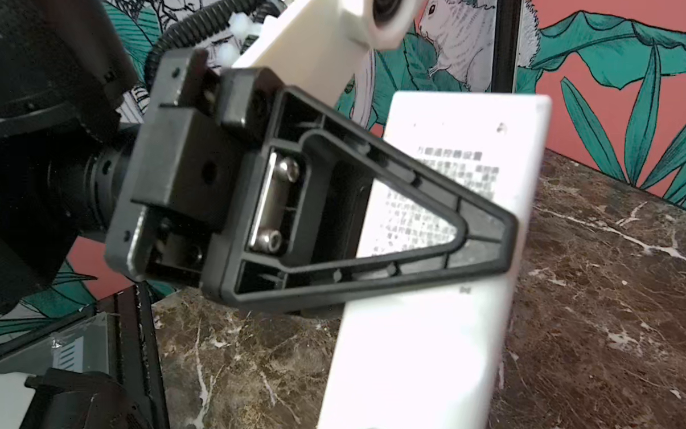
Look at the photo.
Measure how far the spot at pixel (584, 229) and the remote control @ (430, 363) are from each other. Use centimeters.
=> That's roughly 53 cm.
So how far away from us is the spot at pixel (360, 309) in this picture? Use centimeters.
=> Around 12 cm.
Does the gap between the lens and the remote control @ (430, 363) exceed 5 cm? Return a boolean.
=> true
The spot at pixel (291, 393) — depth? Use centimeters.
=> Estimated at 41 cm.
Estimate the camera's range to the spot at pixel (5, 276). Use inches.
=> 6 in from the camera.
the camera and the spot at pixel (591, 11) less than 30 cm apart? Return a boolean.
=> false
